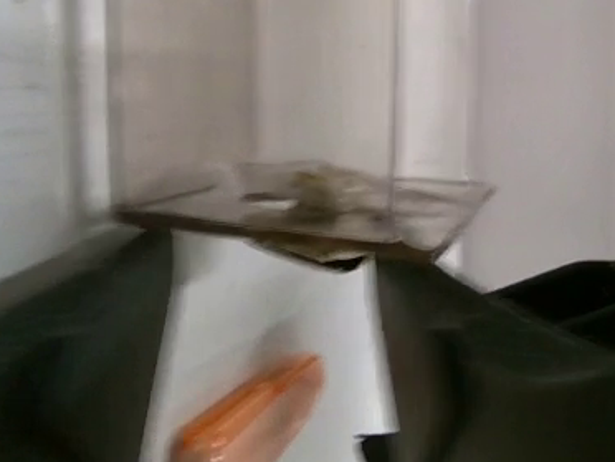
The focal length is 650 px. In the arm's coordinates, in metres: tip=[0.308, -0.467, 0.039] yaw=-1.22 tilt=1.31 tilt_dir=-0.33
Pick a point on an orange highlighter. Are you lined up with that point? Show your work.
Orange highlighter: pixel (232, 442)
Spot straight below the gripper: (164, 226)
Gap right in the picture ≈ 0.014 m
Gap up in the picture ≈ -0.058 m
Picture right, in the arm's axes = (cos(yaw), sin(yaw)) = (cos(-1.22), sin(-1.22)) = (0.344, -0.939)
Picture up, in the arm's axes = (-sin(yaw), cos(yaw)) = (0.939, 0.344)
Move = gap right * picture right + gap up * picture up = 0.014 * (0.344, -0.939) + (-0.058) * (0.939, 0.344) = (-0.050, -0.033) m
Goal = tip + move = (0.308, -0.467) + (-0.050, -0.033) = (0.258, -0.500) m
Length of the move = sqrt((-0.050)^2 + (-0.033)^2) = 0.060 m
Lined up (within 0.02 m)? 0.060 >= 0.02, so no
